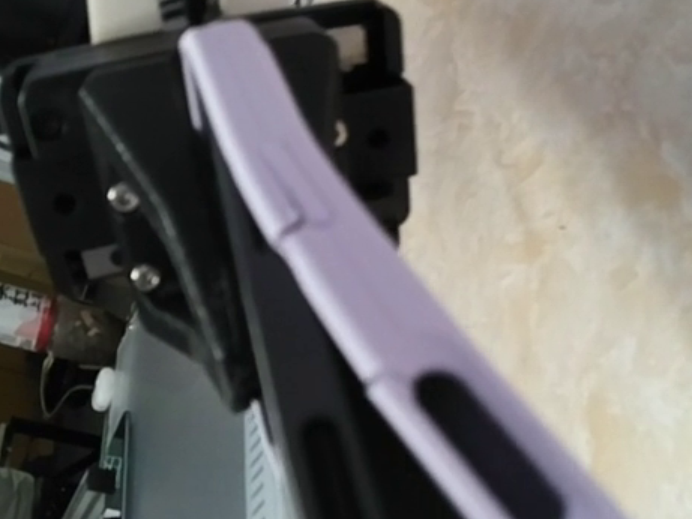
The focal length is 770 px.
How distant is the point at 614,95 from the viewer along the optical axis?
0.847 ft

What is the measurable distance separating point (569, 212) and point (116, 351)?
2.674 ft

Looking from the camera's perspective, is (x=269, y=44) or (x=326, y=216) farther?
(x=269, y=44)

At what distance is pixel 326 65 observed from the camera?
0.513 feet

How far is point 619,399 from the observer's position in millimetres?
218

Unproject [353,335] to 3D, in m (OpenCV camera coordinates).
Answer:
(0.001, 0.007, 0.069)

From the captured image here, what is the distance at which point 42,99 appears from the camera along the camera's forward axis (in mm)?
159

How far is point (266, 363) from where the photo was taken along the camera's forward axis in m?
0.073

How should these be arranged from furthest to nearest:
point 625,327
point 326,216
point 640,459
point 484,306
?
point 484,306, point 625,327, point 640,459, point 326,216

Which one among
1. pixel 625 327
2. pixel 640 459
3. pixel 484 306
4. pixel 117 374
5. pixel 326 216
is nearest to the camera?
pixel 326 216

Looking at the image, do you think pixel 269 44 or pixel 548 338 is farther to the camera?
pixel 548 338

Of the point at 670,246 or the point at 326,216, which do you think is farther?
the point at 670,246

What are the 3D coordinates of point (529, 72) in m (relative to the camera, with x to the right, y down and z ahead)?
(0.077, -0.078, 0.311)

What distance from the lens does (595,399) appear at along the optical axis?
22.7 cm

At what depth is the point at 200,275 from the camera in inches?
4.86

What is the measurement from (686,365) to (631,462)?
32 millimetres

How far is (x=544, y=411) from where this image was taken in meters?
0.245

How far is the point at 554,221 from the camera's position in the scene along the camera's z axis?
0.270m

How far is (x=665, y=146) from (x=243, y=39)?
0.162 metres

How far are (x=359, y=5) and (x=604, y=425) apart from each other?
0.140 m

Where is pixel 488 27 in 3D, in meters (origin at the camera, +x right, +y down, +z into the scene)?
(0.068, -0.111, 0.354)

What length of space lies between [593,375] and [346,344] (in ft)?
0.592

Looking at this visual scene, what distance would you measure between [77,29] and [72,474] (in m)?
3.639
